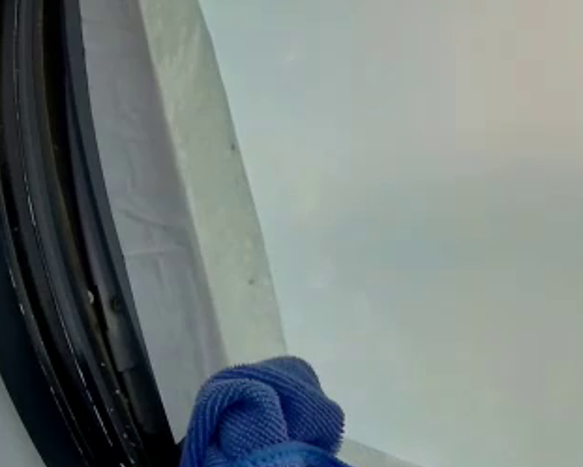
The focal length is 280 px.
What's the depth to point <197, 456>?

7.2cm.

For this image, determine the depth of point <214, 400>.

8.2cm.

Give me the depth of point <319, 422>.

8.9cm.

